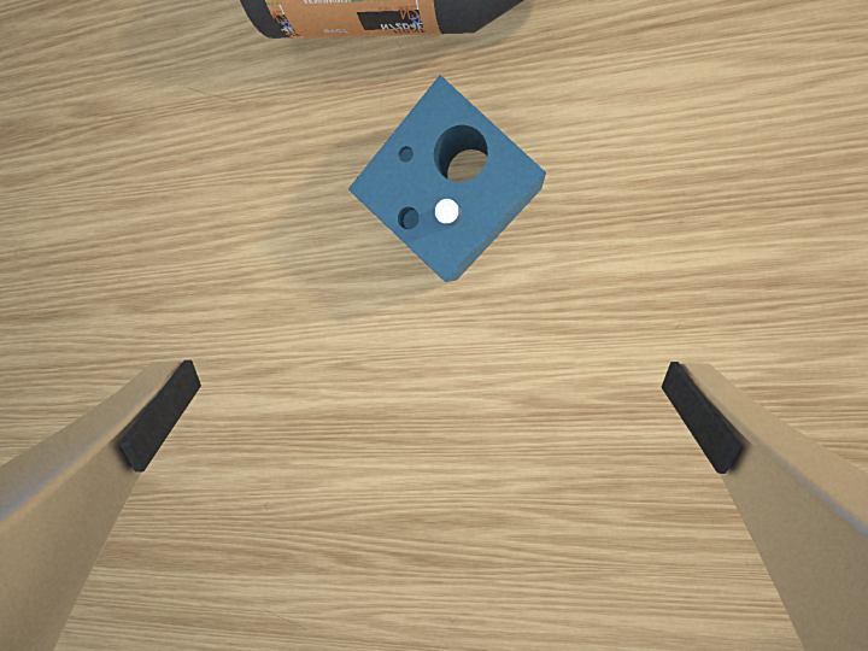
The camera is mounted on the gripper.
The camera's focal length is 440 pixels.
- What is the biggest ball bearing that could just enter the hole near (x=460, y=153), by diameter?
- 2.9 centimeters.
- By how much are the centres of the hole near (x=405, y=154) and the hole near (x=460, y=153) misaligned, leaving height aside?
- 3.0 centimeters.
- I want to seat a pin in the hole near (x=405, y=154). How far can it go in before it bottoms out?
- 0.5 centimeters.
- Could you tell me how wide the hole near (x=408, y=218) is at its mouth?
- 1.2 centimeters.
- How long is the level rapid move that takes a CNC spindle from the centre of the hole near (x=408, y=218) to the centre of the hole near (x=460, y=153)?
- 4.3 centimeters.
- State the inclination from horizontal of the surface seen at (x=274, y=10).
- 63°.
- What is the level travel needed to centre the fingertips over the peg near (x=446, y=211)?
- 5.5 centimeters.
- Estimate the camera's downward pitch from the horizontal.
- 77°.
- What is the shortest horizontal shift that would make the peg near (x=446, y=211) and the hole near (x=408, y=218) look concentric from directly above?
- 2.4 centimeters.
